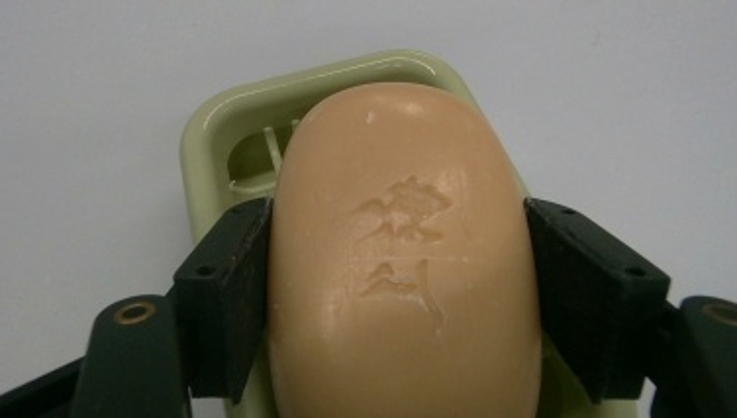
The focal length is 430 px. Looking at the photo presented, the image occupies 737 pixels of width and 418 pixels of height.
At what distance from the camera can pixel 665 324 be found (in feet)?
0.23

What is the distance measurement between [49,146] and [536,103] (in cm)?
18.2

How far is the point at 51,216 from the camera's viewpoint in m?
0.14

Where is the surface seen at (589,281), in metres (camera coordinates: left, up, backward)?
(-0.038, -0.013, -0.076)

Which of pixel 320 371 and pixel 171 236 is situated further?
pixel 171 236

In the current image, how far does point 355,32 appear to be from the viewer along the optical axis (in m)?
0.18

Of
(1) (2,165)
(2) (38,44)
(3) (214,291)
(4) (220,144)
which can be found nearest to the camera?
(3) (214,291)

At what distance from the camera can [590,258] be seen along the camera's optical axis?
2.96 inches

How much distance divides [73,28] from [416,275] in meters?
0.19

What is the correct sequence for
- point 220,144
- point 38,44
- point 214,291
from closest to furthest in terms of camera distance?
point 214,291, point 220,144, point 38,44

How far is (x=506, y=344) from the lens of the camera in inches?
3.09

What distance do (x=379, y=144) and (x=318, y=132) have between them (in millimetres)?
14

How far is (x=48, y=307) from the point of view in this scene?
0.412 feet

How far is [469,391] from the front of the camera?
74mm

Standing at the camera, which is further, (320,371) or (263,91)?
(263,91)

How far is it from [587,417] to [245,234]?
71 mm

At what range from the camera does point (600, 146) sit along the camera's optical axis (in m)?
0.16

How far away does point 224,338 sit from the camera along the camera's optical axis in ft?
0.22

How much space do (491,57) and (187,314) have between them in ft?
0.51

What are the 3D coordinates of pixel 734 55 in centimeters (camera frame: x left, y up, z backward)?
(-15.0, 6.3, -17.9)

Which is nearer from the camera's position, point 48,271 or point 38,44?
point 48,271

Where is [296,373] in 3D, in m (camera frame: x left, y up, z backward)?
(0.013, -0.029, -0.075)
